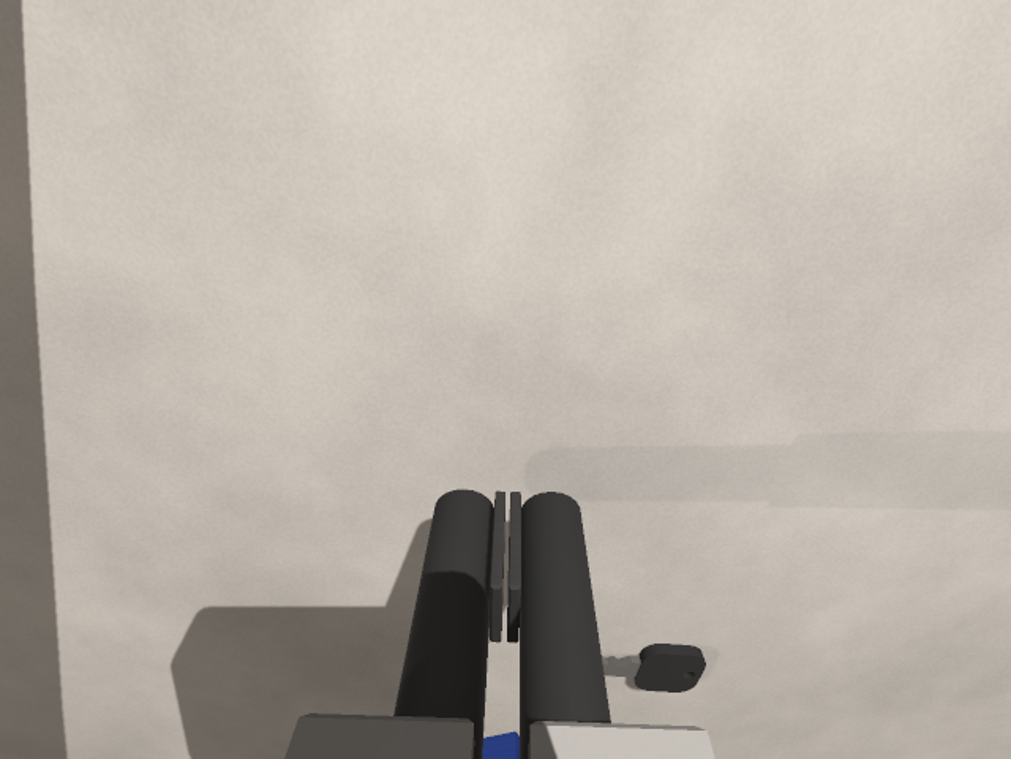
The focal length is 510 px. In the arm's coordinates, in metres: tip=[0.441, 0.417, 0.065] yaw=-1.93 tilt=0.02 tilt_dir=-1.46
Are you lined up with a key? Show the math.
Key: at (661, 668)
Where the gripper would land: (507, 476)
Error right in the picture ≈ 0.051 m
Error up in the picture ≈ -0.076 m
Picture right, in the arm's axes = (cos(yaw), sin(yaw)) = (cos(-1.93), sin(-1.93)) = (-0.352, -0.936)
Picture up, in the arm's axes = (-sin(yaw), cos(yaw)) = (0.936, -0.352)
Move = error right * picture right + error up * picture up = 0.051 * (-0.352, -0.936) + (-0.076) * (0.936, -0.352) = (-0.089, -0.021) m
Goal = tip + move = (0.441, 0.417) + (-0.089, -0.021) = (0.352, 0.396) m
Length of the move = sqrt((-0.089)^2 + (-0.021)^2) = 0.091 m
Lined up (within 0.02 m)? 0.091 >= 0.02, so no
